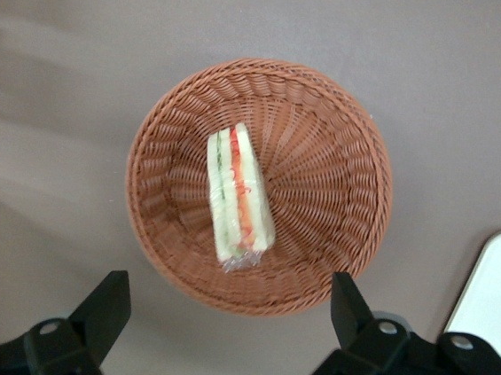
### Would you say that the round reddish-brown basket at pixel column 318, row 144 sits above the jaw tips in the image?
yes

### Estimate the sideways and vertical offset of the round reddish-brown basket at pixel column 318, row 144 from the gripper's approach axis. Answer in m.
right by 0.083 metres, up by 0.038 metres

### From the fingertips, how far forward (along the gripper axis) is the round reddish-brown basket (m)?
approximately 0.245 metres

